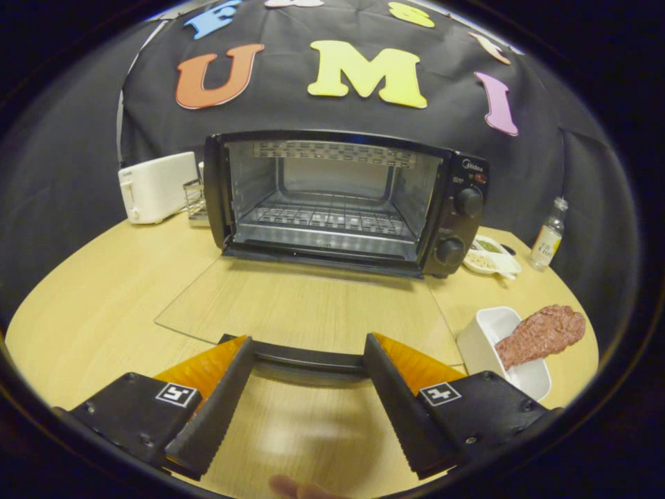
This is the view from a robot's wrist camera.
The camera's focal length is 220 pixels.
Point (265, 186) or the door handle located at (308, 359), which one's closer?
the door handle located at (308, 359)

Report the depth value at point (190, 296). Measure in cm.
~22.1 centimetres

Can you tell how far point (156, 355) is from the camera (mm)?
~133 millimetres

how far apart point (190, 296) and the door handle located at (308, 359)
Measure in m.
~0.178 metres

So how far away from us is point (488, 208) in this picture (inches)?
~25.0 inches

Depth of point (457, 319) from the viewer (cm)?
~23.3 centimetres

